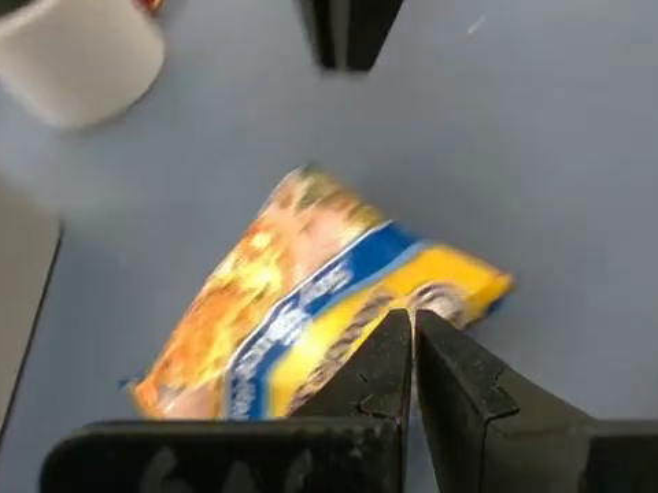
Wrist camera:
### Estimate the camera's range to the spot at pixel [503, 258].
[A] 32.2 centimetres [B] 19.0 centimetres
B

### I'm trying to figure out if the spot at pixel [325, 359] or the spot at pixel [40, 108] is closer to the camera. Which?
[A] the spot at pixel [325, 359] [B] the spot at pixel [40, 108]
A

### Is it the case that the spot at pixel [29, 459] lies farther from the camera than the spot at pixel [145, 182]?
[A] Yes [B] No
B

